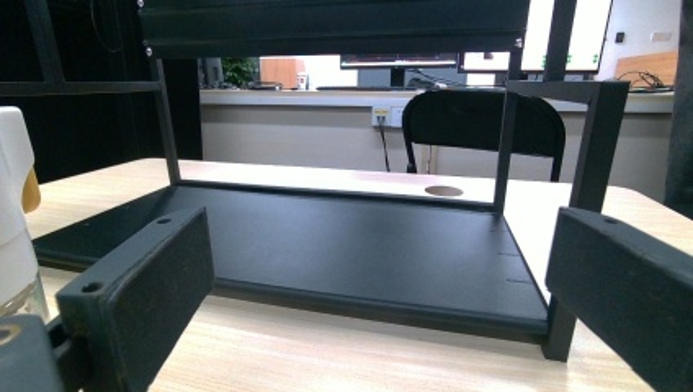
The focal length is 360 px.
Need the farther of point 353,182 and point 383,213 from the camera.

point 353,182

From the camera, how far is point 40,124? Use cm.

122.2

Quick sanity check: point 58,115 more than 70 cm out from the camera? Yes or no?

Yes.

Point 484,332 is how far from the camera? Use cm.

19.1

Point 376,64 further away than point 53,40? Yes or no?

Yes.

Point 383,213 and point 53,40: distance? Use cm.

29.5

